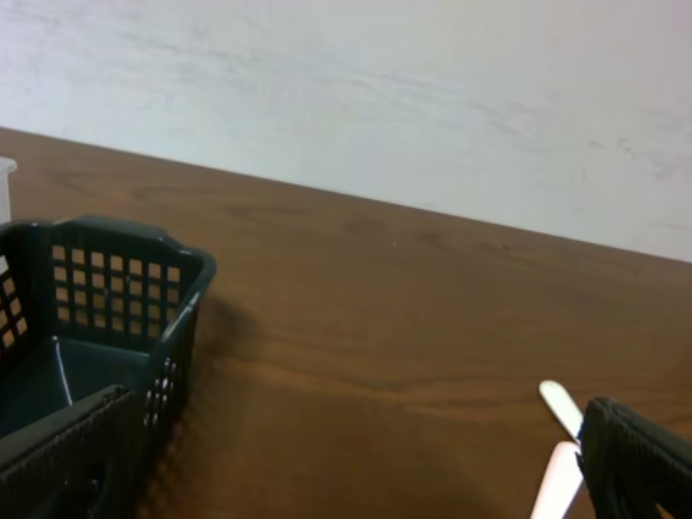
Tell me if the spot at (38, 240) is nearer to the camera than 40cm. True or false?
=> true
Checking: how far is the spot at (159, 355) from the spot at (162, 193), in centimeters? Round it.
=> about 35cm
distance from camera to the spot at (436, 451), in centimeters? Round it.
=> about 30cm
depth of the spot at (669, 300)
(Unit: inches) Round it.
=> about 21in
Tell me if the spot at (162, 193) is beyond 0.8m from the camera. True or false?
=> false
